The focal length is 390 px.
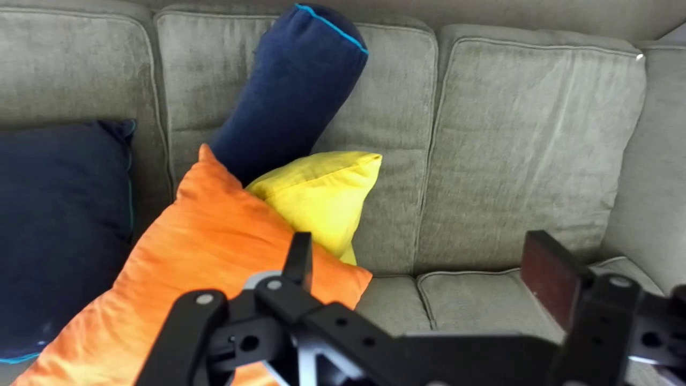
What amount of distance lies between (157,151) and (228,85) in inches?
7.84

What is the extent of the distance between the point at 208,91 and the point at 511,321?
0.802 m

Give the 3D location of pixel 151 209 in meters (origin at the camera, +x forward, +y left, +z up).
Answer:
(0.835, 0.411, -0.032)

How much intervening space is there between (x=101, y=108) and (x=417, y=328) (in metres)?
0.773

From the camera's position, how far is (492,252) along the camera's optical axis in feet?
3.369

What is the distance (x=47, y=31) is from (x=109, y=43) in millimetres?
92

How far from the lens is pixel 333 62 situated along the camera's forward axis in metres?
0.649

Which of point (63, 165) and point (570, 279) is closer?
point (570, 279)

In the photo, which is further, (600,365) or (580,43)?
(580,43)

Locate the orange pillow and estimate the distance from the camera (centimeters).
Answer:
(203, 240), 52.7 centimeters

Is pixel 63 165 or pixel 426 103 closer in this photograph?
pixel 63 165

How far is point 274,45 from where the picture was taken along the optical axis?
0.642 metres

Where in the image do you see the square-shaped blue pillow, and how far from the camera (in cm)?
[59, 225], 59.1 cm

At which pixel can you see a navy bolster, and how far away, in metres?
[295,91], 0.650 metres

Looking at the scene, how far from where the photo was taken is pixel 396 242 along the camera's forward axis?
0.975m

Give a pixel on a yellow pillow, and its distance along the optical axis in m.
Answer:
(321, 193), 0.649 m

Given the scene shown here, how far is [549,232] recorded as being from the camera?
41.30 inches

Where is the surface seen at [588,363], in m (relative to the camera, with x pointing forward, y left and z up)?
(0.075, -0.047, -0.032)

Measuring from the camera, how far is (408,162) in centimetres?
90.4

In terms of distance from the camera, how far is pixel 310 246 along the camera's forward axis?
150mm

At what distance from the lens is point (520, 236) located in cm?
102.9
